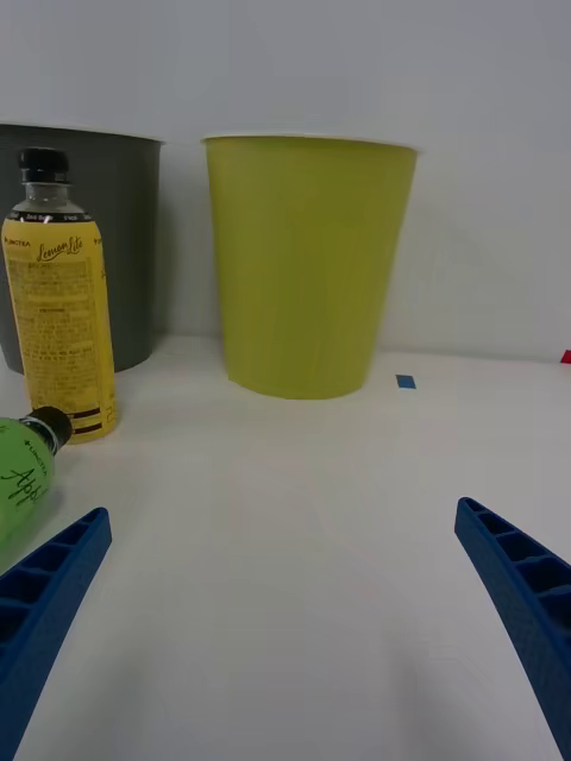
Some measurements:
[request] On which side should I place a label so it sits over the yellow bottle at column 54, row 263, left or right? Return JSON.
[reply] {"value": "left"}
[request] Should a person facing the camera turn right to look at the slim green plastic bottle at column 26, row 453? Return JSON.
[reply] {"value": "yes"}
